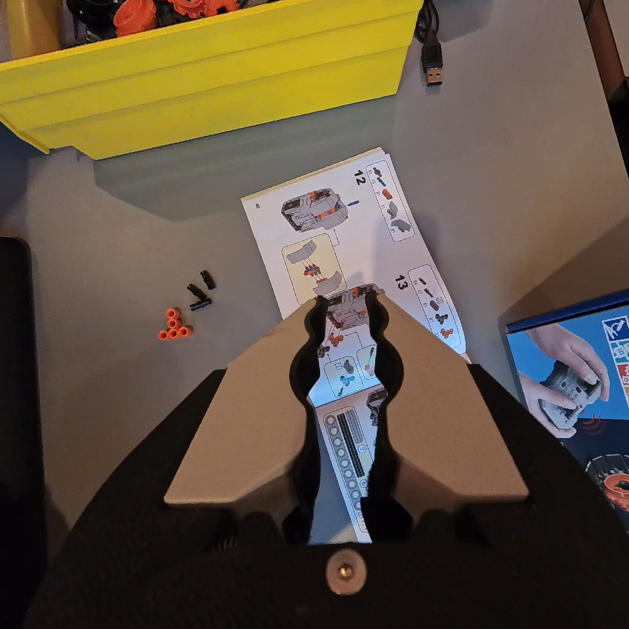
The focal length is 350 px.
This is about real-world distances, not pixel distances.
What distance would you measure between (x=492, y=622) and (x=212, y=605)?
0.037 metres

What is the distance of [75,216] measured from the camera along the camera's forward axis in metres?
0.321

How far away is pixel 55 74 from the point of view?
0.773ft

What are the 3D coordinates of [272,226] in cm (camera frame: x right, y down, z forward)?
(-3.1, -7.1, 29.6)

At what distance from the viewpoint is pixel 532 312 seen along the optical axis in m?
0.256

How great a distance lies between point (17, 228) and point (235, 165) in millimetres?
189

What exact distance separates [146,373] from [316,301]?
21.6 cm

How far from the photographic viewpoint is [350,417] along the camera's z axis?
256mm

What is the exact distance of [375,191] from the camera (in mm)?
289

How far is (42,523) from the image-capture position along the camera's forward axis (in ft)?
0.919

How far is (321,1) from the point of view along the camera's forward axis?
206 millimetres

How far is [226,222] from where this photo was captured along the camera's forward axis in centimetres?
30.3

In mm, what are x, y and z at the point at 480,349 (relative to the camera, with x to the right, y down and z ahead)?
(132, 28, 257)

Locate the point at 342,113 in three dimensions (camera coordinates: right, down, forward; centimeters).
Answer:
(2.8, -17.0, 30.4)

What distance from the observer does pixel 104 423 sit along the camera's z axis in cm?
28.9

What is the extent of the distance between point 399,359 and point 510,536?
0.050 meters
